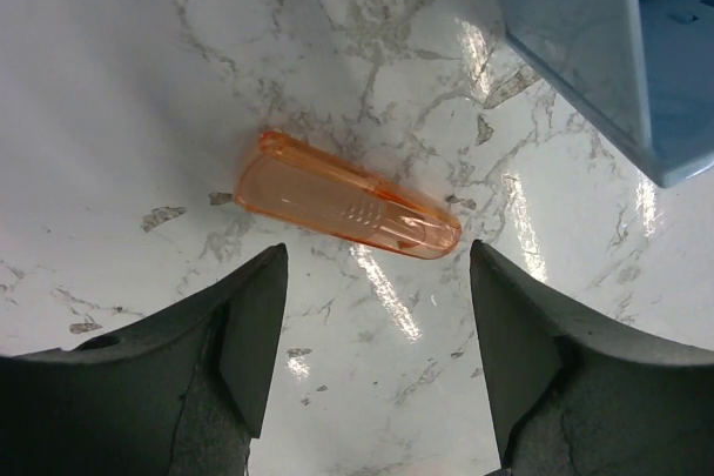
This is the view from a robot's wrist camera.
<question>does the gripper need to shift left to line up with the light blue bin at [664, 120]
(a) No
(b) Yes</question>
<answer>a</answer>
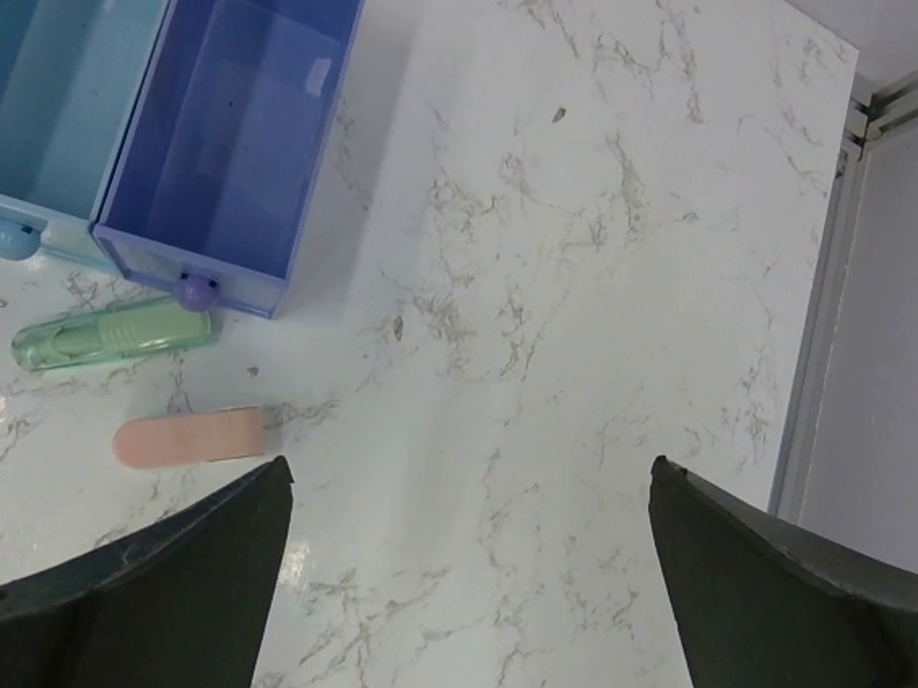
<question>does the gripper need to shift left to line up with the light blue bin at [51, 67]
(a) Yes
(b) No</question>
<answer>a</answer>
